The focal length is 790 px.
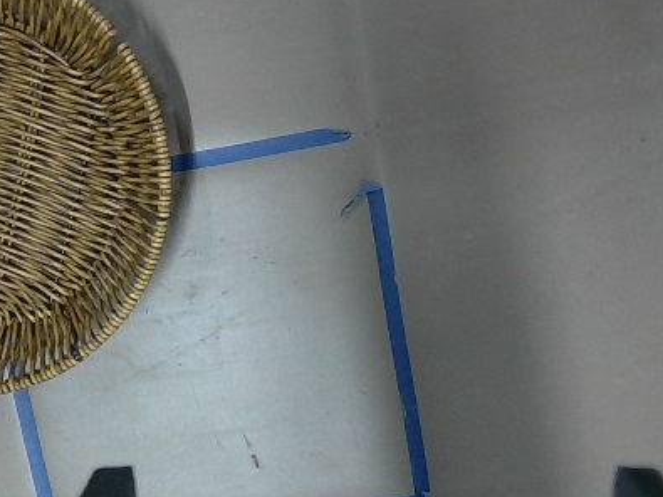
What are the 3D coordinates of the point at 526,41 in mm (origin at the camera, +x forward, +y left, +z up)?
(449, -111, 118)

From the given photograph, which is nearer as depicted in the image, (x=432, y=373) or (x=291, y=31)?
(x=291, y=31)

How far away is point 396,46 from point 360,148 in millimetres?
62

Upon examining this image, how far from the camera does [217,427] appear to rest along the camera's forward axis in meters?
0.489

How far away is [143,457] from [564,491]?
0.267 meters

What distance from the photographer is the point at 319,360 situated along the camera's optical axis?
0.483m

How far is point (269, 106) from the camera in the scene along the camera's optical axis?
0.453m

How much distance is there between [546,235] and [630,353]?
91mm

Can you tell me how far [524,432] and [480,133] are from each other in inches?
7.40

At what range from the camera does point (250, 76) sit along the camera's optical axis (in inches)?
17.67

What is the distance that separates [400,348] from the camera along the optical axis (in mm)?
483

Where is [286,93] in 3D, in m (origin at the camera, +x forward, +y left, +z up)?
(0.451, 0.026, 0.090)

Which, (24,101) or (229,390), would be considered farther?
(229,390)

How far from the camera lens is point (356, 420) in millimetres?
491

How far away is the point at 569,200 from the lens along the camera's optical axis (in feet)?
1.534

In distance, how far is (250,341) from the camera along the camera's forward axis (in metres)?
0.479

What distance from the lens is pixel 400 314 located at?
479 millimetres

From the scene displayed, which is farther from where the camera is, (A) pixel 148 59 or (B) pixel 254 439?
(B) pixel 254 439

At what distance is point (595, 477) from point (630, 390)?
6.1 centimetres

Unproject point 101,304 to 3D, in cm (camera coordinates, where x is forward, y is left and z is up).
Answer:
(44.6, 13.2, -3.2)

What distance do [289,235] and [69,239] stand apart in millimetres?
129
